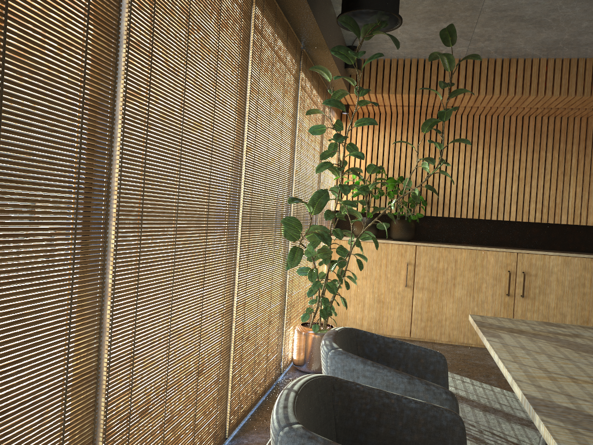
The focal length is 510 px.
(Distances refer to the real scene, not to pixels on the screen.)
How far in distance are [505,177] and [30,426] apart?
670 cm

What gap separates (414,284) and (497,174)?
193 centimetres

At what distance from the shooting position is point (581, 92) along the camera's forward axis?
227 inches

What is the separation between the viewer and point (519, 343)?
8.68 ft

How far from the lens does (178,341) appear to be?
2513mm

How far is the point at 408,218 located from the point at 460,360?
2.32m

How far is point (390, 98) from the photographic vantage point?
6.45m

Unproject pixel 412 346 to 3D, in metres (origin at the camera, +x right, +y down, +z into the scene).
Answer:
(0.63, 0.67, 2.78)

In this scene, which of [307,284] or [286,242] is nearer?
[286,242]

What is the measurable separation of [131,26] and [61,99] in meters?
0.52

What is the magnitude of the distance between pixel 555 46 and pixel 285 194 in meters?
3.42

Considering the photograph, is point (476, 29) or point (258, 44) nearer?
point (258, 44)

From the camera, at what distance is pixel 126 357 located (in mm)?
2051

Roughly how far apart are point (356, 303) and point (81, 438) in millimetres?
5289

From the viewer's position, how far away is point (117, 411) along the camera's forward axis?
6.57 feet

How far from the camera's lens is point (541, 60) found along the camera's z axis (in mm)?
5866

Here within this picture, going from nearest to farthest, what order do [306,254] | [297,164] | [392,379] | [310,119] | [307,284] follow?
[392,379], [306,254], [297,164], [310,119], [307,284]

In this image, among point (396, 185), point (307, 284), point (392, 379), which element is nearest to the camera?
point (392, 379)

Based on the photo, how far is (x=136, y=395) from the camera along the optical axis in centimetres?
214

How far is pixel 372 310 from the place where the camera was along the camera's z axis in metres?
6.79

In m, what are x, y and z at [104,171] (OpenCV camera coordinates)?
(-0.70, -0.19, 1.88)

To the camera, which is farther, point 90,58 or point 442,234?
point 442,234

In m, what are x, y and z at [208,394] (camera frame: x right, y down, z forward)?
(-0.51, 0.99, 2.95)
